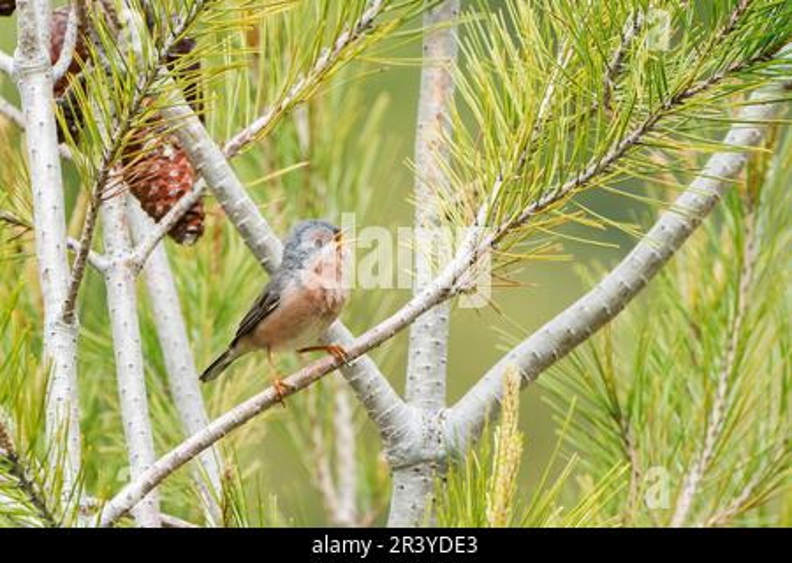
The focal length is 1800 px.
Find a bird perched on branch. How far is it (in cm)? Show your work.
Location: (294, 299)
Endpoints: (208, 380), (340, 231)
Size in pixels = sqrt((340 - 208)**2 + (380 - 231)**2) = 199 px
True size ~ 12.0 cm
Distance = focal length * true size / size in pixels = 1800 * 12.0 / 199 = 108.5 cm
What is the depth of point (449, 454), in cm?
85.6
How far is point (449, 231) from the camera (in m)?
0.778
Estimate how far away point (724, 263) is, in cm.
102.5
